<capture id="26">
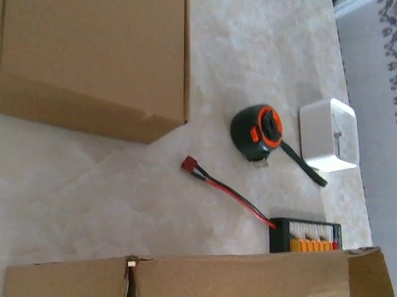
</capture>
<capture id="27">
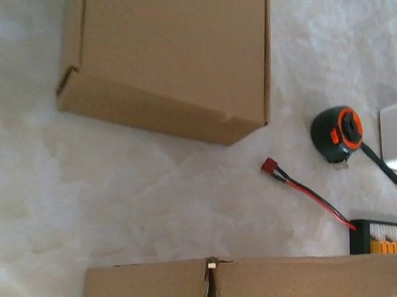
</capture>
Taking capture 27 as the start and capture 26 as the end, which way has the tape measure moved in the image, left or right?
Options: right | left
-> left
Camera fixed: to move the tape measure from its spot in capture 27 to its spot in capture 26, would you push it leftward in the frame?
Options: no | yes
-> yes
